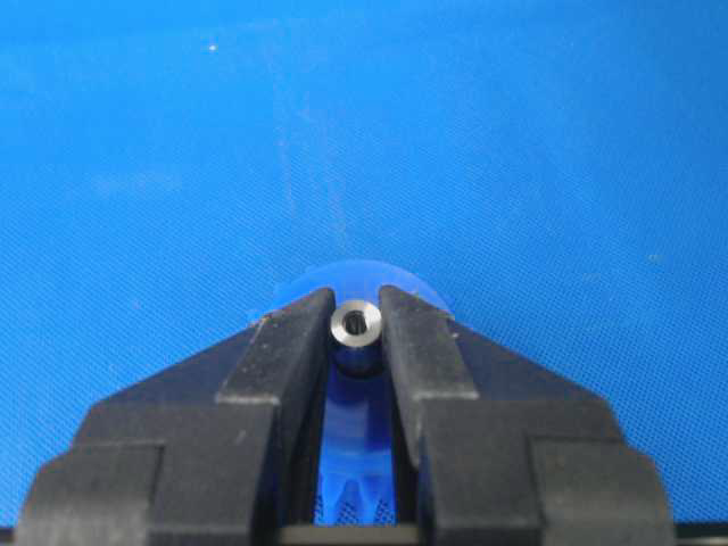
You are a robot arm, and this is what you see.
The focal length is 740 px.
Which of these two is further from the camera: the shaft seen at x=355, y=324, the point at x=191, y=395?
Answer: The shaft seen at x=355, y=324.
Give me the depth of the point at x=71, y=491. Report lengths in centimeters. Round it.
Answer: 7 centimeters.
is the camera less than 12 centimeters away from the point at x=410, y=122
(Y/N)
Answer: N.
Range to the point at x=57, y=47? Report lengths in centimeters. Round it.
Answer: 26 centimeters.
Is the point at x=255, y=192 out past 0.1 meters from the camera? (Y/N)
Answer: Y.
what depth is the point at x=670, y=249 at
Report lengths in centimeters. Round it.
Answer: 24 centimeters.
